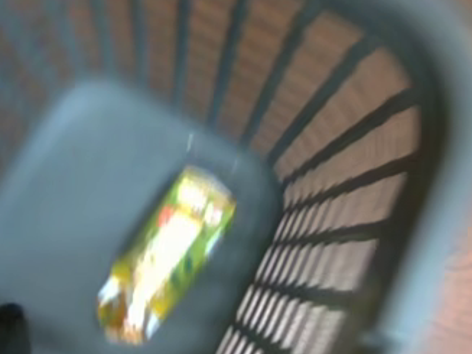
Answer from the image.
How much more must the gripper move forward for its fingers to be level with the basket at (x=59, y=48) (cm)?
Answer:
29
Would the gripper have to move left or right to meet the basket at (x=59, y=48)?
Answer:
left
